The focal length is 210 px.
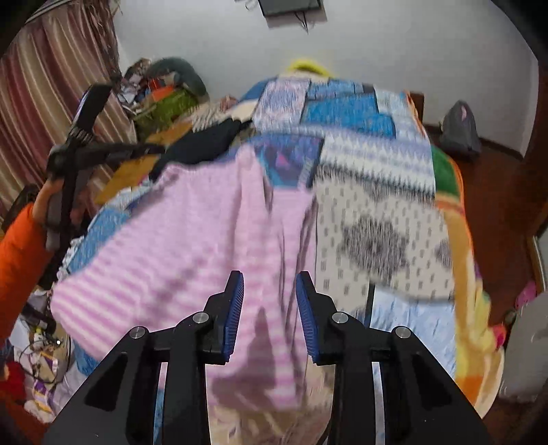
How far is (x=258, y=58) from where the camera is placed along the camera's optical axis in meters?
1.221

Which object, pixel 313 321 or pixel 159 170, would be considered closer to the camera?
pixel 313 321

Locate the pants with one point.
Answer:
[192, 256]

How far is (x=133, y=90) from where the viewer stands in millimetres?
1338

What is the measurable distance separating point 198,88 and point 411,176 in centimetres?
182.2

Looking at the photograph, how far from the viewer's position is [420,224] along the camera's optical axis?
0.819 feet

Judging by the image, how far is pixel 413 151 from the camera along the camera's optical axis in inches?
12.64

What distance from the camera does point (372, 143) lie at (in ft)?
1.142

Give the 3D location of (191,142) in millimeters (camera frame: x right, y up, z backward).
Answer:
(-199, 222, -505)

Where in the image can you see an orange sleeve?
(17, 246)

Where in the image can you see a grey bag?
[459, 126]

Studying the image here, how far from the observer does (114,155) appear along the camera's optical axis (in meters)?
0.178

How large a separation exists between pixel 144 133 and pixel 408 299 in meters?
2.088

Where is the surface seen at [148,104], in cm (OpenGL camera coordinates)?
(-96.6, 99.2, -131.2)

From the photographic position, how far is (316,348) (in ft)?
0.207

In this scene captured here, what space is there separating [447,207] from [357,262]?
8.61 inches

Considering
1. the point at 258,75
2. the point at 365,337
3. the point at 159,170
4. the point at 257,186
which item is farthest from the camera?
the point at 258,75

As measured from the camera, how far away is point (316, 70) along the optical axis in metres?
1.176

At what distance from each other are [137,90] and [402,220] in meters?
2.129

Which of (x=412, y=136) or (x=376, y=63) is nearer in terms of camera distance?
(x=412, y=136)
